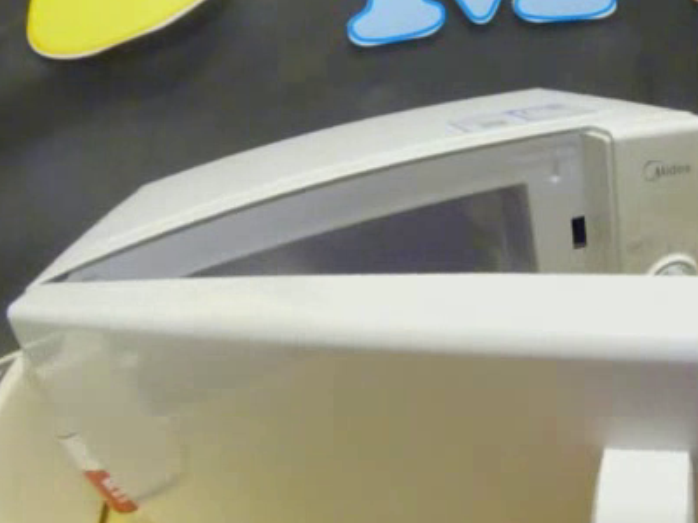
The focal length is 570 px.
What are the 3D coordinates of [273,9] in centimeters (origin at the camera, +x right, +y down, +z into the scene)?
(-13.2, -33.4, 62.1)

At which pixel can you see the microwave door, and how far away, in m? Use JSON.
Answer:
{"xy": [396, 441], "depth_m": 0.158}

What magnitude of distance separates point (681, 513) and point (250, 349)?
130 mm

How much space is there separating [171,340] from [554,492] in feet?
0.454

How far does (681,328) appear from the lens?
0.103 meters

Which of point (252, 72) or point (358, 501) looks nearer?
point (358, 501)

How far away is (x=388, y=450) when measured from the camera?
16.2 centimetres

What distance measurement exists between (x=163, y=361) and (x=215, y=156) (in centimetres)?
49.4

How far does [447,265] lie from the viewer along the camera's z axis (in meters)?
0.482

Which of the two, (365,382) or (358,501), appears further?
(358,501)

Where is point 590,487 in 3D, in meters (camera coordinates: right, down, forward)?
(0.061, 0.071, 0.130)

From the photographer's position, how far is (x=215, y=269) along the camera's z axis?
1.099ft

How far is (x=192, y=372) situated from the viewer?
192 millimetres

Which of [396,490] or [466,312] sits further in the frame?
[396,490]

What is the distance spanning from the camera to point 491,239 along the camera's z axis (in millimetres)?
453

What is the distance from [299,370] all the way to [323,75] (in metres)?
0.567

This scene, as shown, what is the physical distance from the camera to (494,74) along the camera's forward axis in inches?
26.39

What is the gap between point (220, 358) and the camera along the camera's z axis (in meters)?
0.180
